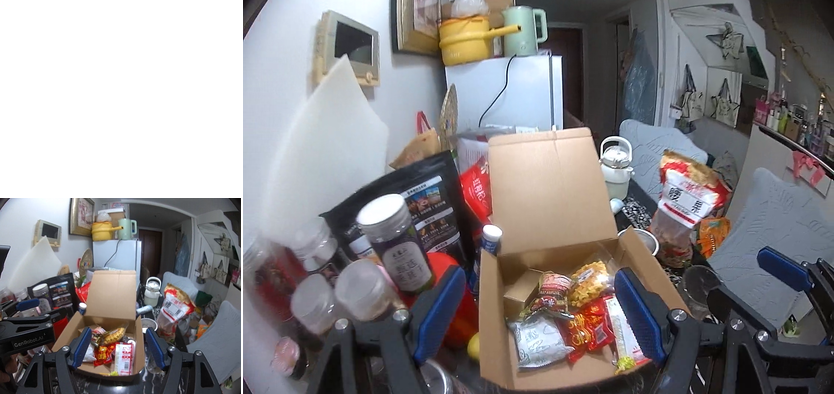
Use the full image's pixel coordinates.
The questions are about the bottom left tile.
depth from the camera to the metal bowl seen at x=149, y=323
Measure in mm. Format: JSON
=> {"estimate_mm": 467}
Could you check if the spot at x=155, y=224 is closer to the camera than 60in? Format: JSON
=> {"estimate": false}
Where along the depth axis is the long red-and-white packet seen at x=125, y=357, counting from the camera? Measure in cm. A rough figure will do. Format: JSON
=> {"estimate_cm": 29}
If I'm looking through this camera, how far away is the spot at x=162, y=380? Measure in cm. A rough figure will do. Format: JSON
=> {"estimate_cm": 23}
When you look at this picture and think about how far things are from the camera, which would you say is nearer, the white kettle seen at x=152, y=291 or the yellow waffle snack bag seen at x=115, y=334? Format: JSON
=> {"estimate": "yellow waffle snack bag"}
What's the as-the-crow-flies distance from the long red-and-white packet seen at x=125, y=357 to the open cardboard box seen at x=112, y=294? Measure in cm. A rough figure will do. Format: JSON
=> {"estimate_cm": 28}
